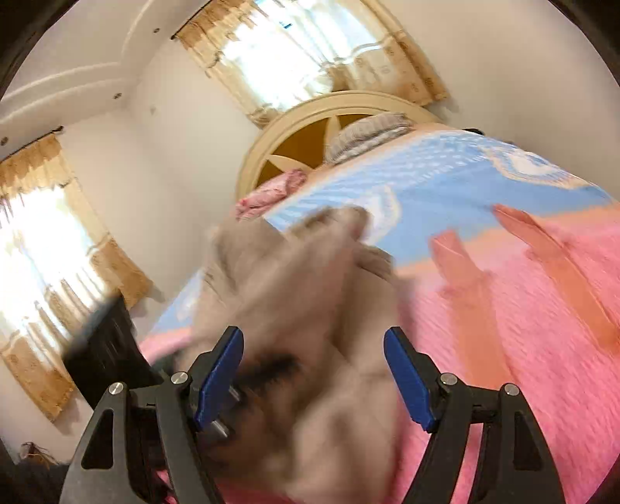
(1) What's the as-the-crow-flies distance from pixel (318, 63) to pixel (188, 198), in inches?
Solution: 76.7 in
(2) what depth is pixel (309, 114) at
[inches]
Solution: 63.0 in
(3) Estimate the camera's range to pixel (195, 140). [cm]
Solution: 196.4 cm
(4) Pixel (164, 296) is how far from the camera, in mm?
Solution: 1869 mm
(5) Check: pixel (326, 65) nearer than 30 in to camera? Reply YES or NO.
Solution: NO
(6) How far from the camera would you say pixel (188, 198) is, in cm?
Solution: 237.0 cm
